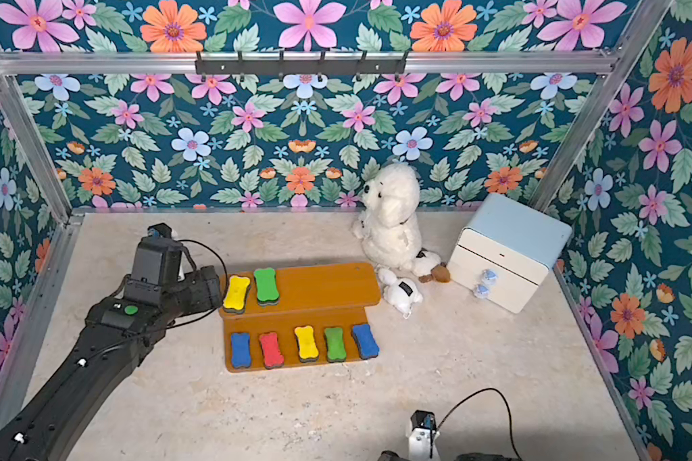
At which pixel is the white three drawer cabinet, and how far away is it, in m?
(521, 245), 0.967 m
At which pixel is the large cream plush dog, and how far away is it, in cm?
(389, 223), 99.0 cm
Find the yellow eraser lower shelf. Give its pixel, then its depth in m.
(308, 348), 0.958 m
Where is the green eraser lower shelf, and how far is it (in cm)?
(336, 352), 94.7 cm
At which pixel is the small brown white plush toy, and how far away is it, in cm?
(427, 266), 109.1 cm
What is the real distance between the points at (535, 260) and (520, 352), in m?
0.192
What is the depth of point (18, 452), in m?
0.434
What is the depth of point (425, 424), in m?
0.752
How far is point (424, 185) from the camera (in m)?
1.218
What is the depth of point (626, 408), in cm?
95.7
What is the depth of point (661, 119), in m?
0.877
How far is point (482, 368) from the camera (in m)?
0.965
